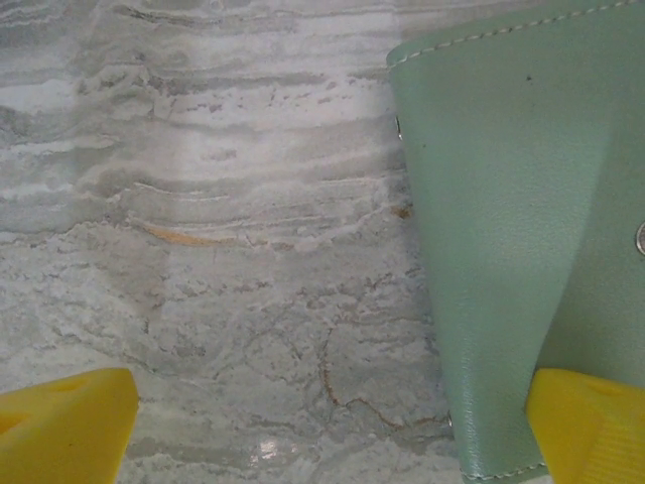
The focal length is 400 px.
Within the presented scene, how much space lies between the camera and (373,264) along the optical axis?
102mm

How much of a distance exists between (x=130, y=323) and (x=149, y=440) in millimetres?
31

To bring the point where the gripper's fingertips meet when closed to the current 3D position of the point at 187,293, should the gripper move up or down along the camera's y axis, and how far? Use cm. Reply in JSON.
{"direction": "up", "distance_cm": 2.2}

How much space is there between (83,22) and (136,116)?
0.090ft

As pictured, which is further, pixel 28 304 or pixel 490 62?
pixel 28 304

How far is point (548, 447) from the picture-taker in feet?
0.288

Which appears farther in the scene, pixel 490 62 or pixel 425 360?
pixel 425 360

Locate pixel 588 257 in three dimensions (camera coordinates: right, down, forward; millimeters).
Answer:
(57, 3, 86)

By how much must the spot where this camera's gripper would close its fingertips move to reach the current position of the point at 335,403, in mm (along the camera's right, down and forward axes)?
(1, 7, 10)

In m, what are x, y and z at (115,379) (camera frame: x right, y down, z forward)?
(-0.046, 0.030, 0.085)

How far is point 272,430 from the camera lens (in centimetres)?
10.3

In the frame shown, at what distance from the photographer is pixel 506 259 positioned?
0.282 ft

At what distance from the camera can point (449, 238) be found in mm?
87

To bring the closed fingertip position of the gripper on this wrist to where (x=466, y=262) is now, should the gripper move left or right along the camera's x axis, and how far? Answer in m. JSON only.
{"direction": "right", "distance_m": 0.029}

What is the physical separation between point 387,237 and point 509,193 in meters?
0.031

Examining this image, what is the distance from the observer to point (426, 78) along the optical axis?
83 mm

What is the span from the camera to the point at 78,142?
10.1 centimetres

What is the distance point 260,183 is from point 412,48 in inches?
1.86

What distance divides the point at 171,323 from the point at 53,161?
0.052 m

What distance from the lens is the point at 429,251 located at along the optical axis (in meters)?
0.090

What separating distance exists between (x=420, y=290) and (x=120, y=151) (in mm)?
85

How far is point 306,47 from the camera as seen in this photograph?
0.100 meters

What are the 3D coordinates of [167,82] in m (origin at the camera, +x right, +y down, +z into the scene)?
(-0.041, -0.041, 0.100)

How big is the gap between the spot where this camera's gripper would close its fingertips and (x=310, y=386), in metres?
0.012
